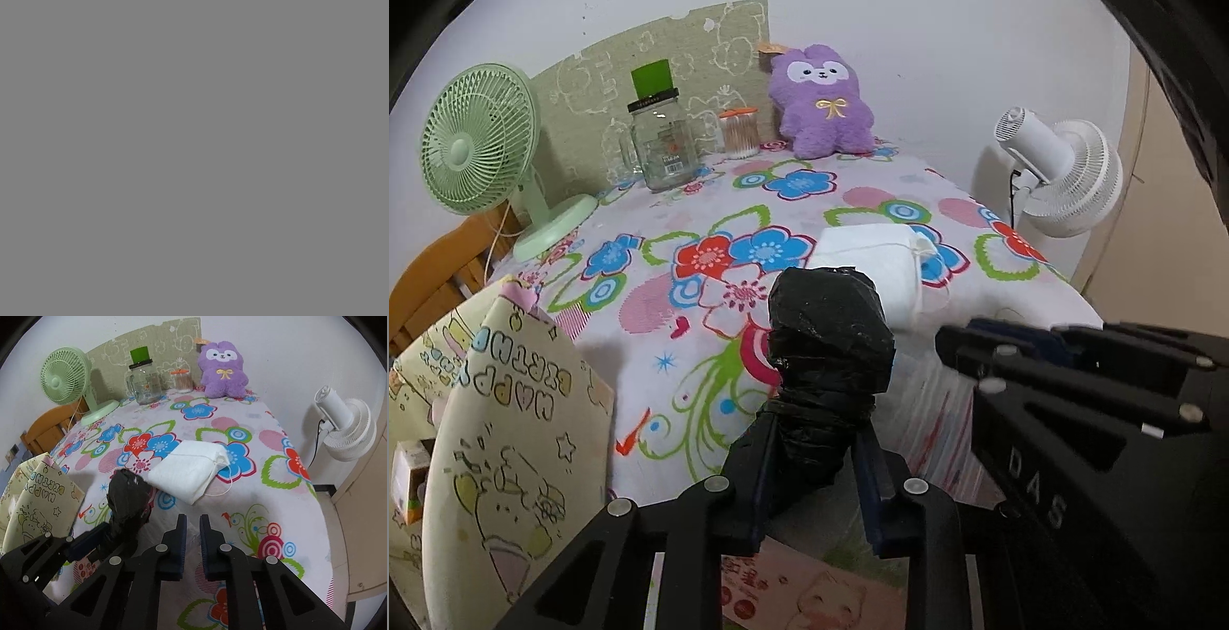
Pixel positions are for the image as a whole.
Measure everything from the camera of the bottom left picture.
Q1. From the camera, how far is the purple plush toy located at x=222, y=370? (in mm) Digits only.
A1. 313

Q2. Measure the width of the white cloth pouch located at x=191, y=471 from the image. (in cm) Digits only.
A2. 9.1

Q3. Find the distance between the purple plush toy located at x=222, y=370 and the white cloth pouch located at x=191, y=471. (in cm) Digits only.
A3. 33.4

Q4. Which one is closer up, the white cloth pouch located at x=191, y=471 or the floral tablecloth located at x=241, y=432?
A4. white cloth pouch

